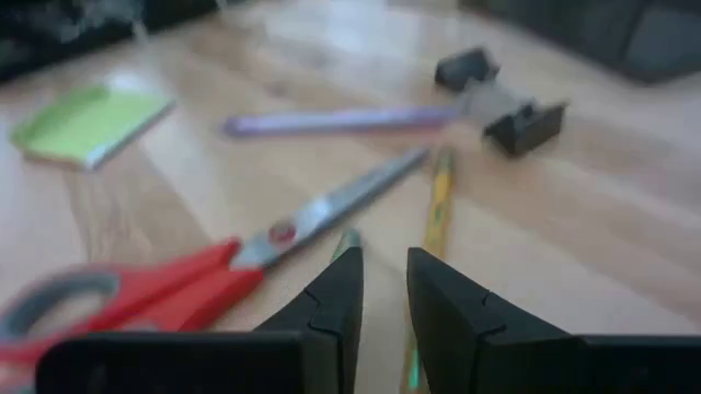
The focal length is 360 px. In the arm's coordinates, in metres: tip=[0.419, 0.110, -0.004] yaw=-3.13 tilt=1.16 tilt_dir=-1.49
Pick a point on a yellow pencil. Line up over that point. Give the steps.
Yellow pencil: at (439, 208)
Where the gripper would land: (390, 291)
Error right in the picture ~ 0.021 m
Error up in the picture ~ 0.034 m
Picture right, in the arm's axes = (cos(yaw), sin(yaw)) = (cos(-3.13), sin(-3.13)) = (-1.000, -0.012)
Picture up, in the arm's axes = (-sin(yaw), cos(yaw)) = (0.012, -1.000)
Move = error right * picture right + error up * picture up = 0.021 * (-1.000, -0.012) + 0.034 * (0.012, -1.000) = (-0.021, -0.034) m
Target = tip + move = (0.419, 0.110) + (-0.021, -0.034) = (0.398, 0.076) m
Distance to move = sqrt((-0.021)**2 + (-0.034)**2) = 0.040 m
Lined up before moving (within 0.02 m)? 0.040 >= 0.02, so no
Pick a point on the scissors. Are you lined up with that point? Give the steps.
Scissors: at (171, 297)
Where the gripper would land: (390, 291)
Error right in the picture ~ -0.077 m
Error up in the picture ~ -0.001 m
Picture right, in the arm's axes = (cos(yaw), sin(yaw)) = (cos(-3.13), sin(-3.13)) = (-1.000, -0.012)
Picture up, in the arm's axes = (-sin(yaw), cos(yaw)) = (0.012, -1.000)
Move = error right * picture right + error up * picture up = -0.077 * (-1.000, -0.012) + (-0.001) * (0.012, -1.000) = (0.077, 0.002) m
Target = tip + move = (0.419, 0.110) + (0.077, 0.002) = (0.496, 0.112) m
Distance to move = sqrt(0.077**2 + 0.002**2) = 0.077 m
Lined up (within 0.02 m)? 0.077 >= 0.02, so no
